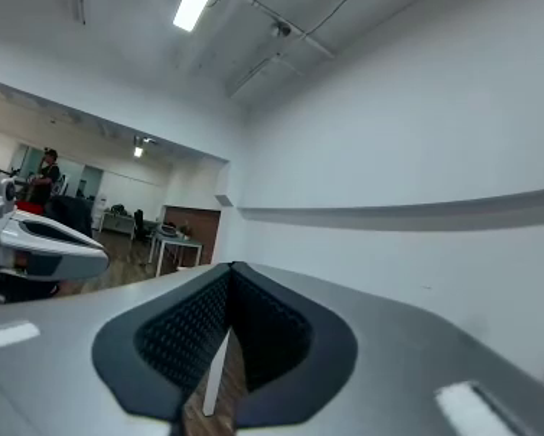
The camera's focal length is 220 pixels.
(1) Is the spot at <410, 228> located more distant from the camera compared to the spot at <85, 111>? (Y/N)
Solution: N
(2) how far away is the spot at <85, 111> from the spot at <134, 259>
(Unit: metres)
Solution: 3.65 meters
(3) Estimate the distance from the camera to the spot at <391, 273>. (Unit: metres)
Solution: 1.52 meters
(4) When you look at this photo, can you tell me which of the two, the spot at <308, 96> or the spot at <394, 260>, is positioned farther away from the camera that took it?
Solution: the spot at <308, 96>
(5) I'm wondering how far the spot at <410, 228> is from the spot at <166, 171>. (Unit: metres)
Solution: 5.76 meters
(6) Order the spot at <134, 259> and the spot at <166, 171> by distance to the camera: which is closest?
Solution: the spot at <134, 259>
